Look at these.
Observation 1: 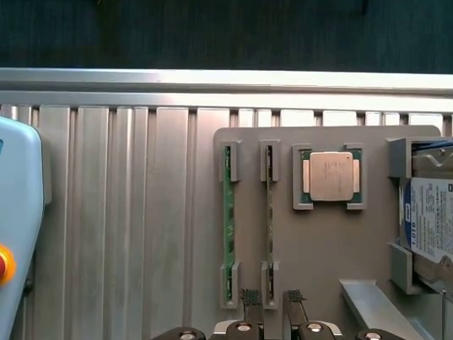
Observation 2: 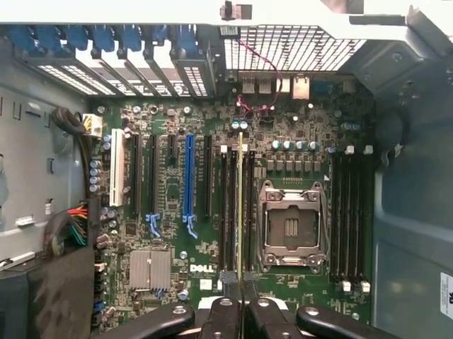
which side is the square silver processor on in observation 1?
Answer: right
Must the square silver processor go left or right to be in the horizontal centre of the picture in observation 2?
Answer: right
